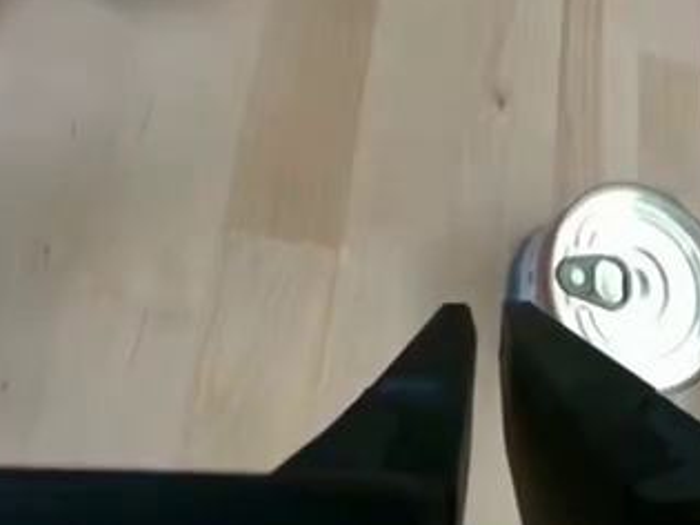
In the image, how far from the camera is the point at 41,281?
256 millimetres

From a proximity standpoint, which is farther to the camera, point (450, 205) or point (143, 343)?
point (450, 205)

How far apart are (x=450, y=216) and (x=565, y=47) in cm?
11.2

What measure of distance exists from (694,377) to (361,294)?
0.130 metres

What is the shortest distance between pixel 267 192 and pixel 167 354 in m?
0.071

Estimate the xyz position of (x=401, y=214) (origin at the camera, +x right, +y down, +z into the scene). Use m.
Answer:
(0.022, -0.020, 0.296)

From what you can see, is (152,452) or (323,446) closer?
(323,446)

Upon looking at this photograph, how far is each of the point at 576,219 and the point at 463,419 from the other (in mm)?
215

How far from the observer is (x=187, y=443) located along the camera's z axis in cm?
25.6

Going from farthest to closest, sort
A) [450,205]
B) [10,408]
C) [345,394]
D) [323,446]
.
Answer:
1. [450,205]
2. [345,394]
3. [10,408]
4. [323,446]

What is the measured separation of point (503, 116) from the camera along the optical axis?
0.320 metres

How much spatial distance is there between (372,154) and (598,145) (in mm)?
114

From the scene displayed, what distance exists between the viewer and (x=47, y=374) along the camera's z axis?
9.85 inches

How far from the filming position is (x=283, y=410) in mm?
267

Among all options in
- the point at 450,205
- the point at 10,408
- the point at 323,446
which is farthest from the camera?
the point at 450,205

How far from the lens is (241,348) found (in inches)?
10.55

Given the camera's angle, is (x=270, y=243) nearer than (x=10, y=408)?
No

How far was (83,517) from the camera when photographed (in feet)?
0.119

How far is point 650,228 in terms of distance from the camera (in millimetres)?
275

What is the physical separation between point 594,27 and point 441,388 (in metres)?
0.320

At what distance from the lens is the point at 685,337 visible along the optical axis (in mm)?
266

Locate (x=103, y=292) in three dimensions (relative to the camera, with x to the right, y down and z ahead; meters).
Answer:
(-0.085, 0.010, 0.260)

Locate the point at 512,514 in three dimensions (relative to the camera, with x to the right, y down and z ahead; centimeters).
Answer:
(6.3, 9.7, 28.0)
